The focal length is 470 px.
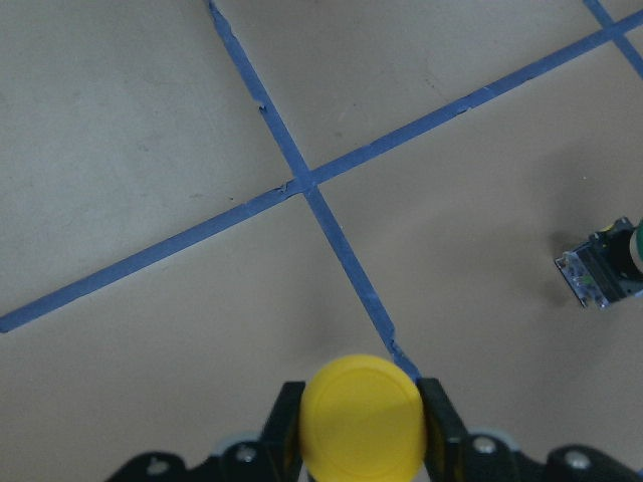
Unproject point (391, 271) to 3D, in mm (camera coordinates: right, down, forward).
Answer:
(41, 18, 280)

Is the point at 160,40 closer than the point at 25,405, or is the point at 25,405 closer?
the point at 25,405

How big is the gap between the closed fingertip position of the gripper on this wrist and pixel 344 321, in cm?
11.3

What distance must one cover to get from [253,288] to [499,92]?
20.5cm

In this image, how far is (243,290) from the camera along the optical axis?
0.276 metres

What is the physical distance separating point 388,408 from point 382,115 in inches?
8.46

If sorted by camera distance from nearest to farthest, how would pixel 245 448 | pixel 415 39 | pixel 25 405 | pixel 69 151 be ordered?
1. pixel 245 448
2. pixel 25 405
3. pixel 69 151
4. pixel 415 39

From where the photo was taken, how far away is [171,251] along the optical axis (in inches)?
11.05

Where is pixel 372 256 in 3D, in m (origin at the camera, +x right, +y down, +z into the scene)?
(0.029, 0.009, 0.282)

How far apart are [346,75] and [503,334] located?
0.628 feet

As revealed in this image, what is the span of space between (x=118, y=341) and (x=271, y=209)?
117 mm

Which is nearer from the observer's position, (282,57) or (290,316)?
(290,316)

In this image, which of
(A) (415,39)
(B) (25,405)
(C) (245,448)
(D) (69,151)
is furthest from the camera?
(A) (415,39)

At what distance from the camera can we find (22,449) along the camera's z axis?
25.3 cm

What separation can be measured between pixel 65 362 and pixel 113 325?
32 millimetres

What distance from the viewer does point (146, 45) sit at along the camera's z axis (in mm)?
314

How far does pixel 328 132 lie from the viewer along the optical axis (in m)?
0.301

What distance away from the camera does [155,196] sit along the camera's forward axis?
289 millimetres

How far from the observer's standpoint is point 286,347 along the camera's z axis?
268mm

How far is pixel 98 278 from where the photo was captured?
0.906 feet

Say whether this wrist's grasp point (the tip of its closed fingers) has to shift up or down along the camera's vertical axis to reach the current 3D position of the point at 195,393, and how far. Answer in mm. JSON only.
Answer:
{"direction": "down", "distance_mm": 28}

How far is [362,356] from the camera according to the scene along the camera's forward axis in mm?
143

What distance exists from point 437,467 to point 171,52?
11.63 inches

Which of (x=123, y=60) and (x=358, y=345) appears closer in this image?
(x=358, y=345)

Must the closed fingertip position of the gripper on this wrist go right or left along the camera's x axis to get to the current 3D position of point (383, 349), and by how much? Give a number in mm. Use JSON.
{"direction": "right", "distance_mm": 23}

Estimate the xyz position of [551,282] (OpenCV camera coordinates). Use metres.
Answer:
(0.136, 0.025, 0.280)

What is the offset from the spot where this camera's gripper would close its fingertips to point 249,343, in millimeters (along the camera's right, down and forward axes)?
(-54, 2, 109)
